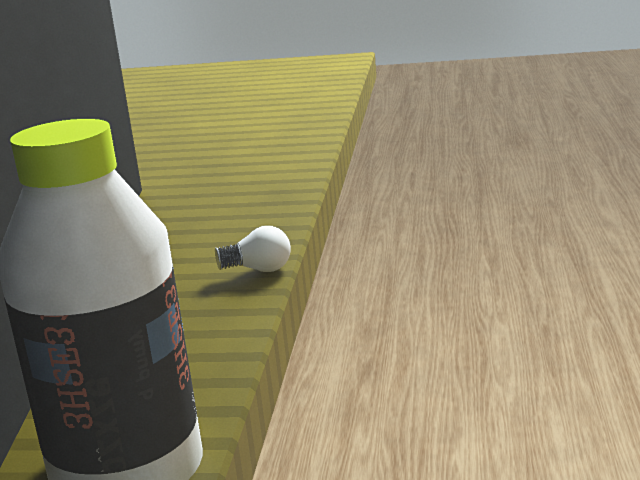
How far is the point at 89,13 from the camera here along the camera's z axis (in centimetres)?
52.4

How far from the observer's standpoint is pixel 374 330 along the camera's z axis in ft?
6.78

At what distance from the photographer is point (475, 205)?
2733mm

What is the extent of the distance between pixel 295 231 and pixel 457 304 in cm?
166.0

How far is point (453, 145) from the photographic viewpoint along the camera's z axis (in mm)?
3309

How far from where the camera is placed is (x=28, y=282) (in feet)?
0.92

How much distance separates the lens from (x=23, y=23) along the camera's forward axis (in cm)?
40.7

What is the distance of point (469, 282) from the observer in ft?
7.39

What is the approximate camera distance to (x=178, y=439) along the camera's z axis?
31.2 centimetres

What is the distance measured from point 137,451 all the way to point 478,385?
1573 millimetres

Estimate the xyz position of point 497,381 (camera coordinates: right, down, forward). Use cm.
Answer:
(34.8, 27.7, 182.3)

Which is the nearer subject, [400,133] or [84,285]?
[84,285]

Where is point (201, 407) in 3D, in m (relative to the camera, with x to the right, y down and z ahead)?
(-0.046, 0.065, 0.363)

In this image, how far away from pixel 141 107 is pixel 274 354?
19.41 inches

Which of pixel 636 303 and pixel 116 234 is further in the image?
pixel 636 303

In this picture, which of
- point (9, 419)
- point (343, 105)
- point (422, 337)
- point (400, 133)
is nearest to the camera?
point (9, 419)
